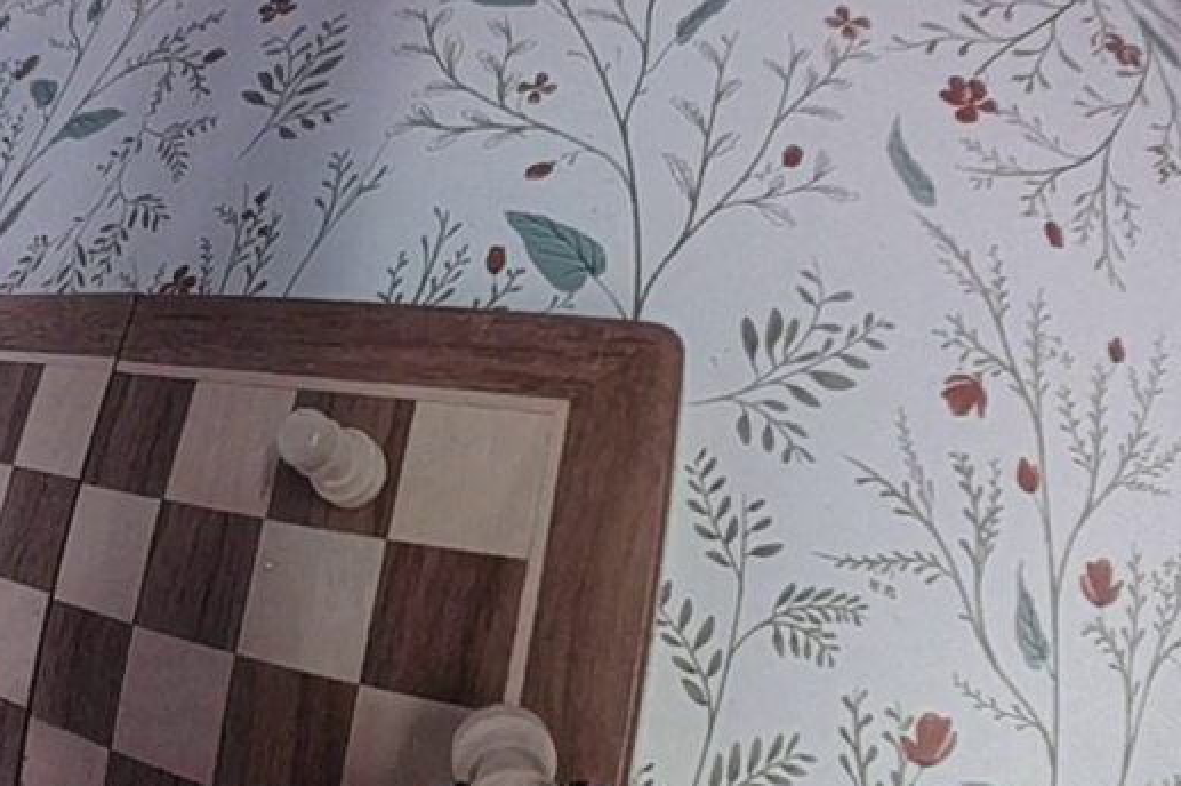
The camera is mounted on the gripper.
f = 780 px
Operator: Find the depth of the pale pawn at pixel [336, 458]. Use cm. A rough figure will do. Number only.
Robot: 15
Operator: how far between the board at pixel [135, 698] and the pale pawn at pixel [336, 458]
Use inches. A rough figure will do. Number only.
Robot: 3
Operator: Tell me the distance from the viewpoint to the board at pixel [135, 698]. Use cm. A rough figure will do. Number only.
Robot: 16
